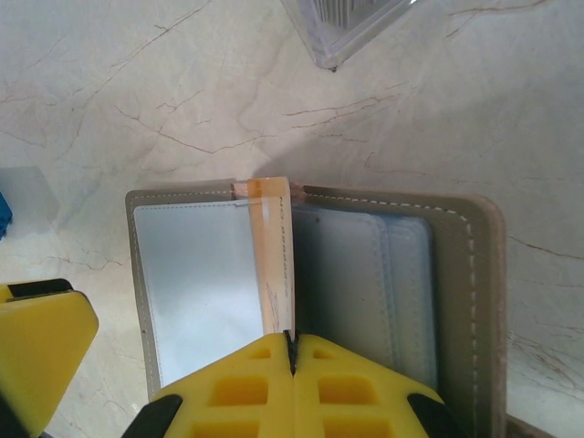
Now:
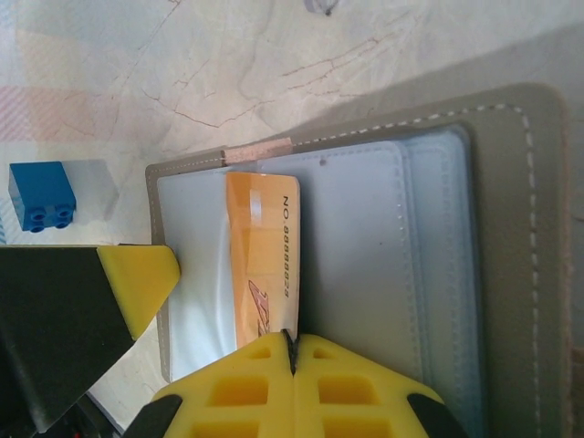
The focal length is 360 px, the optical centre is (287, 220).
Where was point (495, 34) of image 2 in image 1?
[474, 110]
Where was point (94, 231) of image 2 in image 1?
[39, 245]
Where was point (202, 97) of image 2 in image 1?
[193, 123]
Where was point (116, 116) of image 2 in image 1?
[78, 129]
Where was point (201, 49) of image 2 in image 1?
[194, 78]
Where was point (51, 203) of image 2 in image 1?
out of view
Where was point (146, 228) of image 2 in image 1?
[118, 246]
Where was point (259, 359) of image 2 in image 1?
on the gripper
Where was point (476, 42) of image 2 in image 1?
[459, 113]
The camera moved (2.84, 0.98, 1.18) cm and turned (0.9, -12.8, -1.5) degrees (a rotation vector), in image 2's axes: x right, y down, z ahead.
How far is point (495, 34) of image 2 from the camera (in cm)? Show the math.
Same point in image 1: (474, 110)
Lens distortion: small
Without the rotation = (474, 110) rotated by (-0.9, 12.8, 1.5) degrees = (594, 106)
Parallax in x = 594 - 495 = 99 px
Pixels from centre = 594 - 287 = 307 px
Depth = (focal length · move right - pixels from centre · move ahead) / parallax = (360 · 2.84 - 307 · 1.18) / 99 = (1022.4 - 362.26) / 99 = 660.14 / 99 = 6.7 cm
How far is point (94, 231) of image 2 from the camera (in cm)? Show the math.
Same point in image 1: (39, 245)
Lens distortion: small
Without the rotation = (39, 245) rotated by (-0.9, 12.8, 1.5) degrees = (143, 243)
Parallax in x = 143 - 94 = 49 px
Pixels from centre = 143 - 287 = -144 px
Depth = (focal length · move right - pixels from centre · move ahead) / parallax = (360 · 2.84 - (-144) · 1.18) / 49 = (1022.4 - (-169.92)) / 49 = 1192.32 / 49 = 24.3 cm
